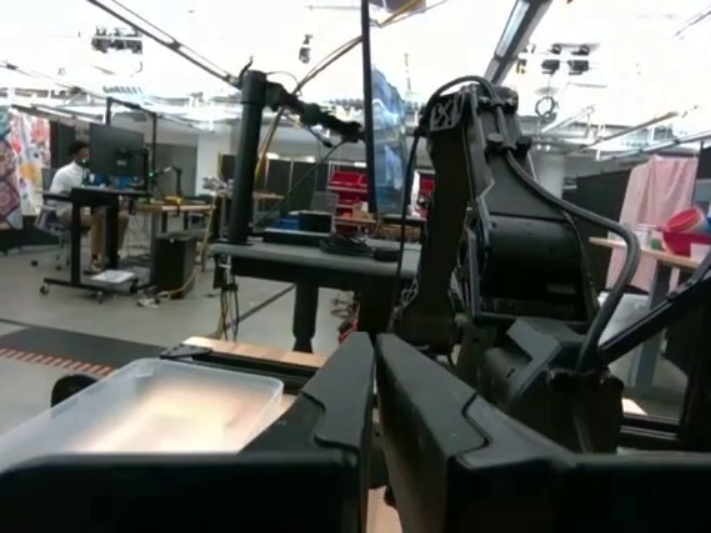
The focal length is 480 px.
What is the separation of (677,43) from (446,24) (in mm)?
2010

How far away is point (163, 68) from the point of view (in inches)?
198.62

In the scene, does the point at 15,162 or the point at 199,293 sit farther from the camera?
the point at 15,162

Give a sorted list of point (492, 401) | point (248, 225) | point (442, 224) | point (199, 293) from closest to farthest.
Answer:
point (492, 401) < point (442, 224) < point (248, 225) < point (199, 293)

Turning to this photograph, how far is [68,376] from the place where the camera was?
556mm

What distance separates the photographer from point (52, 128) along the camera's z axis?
5298 mm

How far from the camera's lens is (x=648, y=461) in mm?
37

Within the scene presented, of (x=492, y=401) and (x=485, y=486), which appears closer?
(x=485, y=486)

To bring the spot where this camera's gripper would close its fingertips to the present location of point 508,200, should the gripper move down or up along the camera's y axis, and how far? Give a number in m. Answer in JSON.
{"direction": "up", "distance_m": 0.066}

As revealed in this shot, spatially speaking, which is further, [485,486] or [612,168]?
[612,168]

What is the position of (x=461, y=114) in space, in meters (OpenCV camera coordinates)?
(0.097, -0.141, 0.450)

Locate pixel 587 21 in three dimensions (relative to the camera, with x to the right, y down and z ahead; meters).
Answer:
(2.035, -2.158, 4.312)

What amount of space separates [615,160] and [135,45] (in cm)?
497.6

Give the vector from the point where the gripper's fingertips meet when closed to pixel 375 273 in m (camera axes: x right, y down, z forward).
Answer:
(0.034, -0.006, 0.860)

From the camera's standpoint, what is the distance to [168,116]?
5.157 meters

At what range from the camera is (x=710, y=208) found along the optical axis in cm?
310.8

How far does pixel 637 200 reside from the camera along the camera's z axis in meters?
3.810

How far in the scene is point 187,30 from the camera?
185.11 inches

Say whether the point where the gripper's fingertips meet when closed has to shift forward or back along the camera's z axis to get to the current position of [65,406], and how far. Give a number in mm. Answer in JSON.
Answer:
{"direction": "forward", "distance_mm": 327}

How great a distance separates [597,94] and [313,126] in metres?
4.199

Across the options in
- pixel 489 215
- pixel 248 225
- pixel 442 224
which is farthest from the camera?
pixel 248 225

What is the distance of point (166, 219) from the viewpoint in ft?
16.044

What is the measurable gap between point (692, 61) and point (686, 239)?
7.150 ft

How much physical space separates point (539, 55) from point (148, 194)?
12.649 feet

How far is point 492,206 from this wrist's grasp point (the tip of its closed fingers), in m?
0.250

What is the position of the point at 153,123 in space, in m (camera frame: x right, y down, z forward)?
(-2.181, -1.539, 5.055)

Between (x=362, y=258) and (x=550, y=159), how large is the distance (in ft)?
14.360
